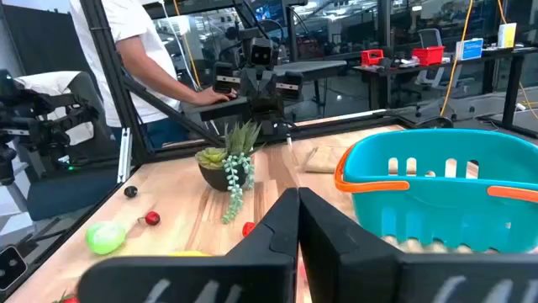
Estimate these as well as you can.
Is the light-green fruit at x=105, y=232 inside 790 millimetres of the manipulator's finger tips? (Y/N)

Y

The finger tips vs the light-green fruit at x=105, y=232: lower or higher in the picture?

higher

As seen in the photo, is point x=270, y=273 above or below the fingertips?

below

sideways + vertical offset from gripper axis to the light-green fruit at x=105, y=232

254 millimetres to the left; 189 millimetres down

